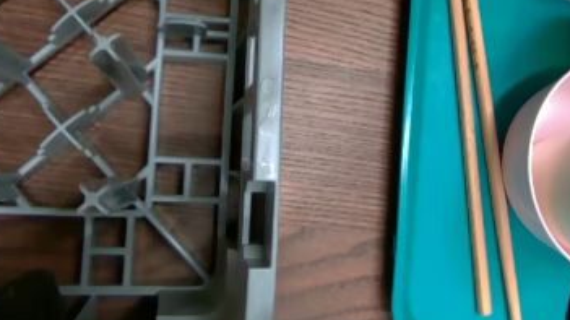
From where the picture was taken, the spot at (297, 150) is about 288 mm away.
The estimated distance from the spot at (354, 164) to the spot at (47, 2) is 181 mm.
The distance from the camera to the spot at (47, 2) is 268 mm.
